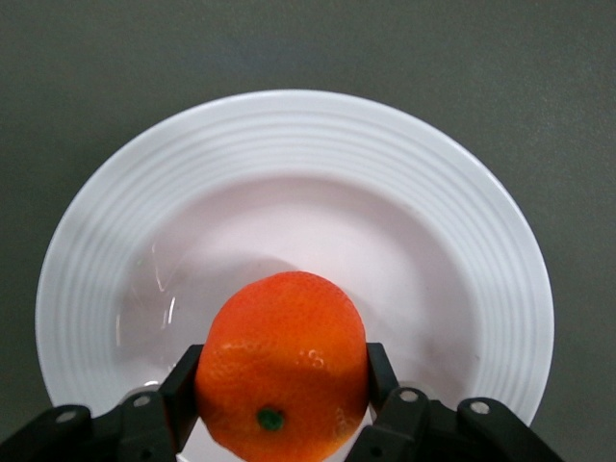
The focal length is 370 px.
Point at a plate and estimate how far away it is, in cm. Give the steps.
Location: (461, 221)
Endpoints: (47, 249), (543, 259)
Size in the image = √((543 - 47)² + (259 - 249)²) = 496 px
Actual size ≈ 19.8 cm
Distance = focal length × actual size / size in the image = 370 × 19.8 / 496 = 14.8 cm
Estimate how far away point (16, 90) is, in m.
0.167
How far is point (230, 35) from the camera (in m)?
0.161
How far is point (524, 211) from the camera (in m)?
0.178
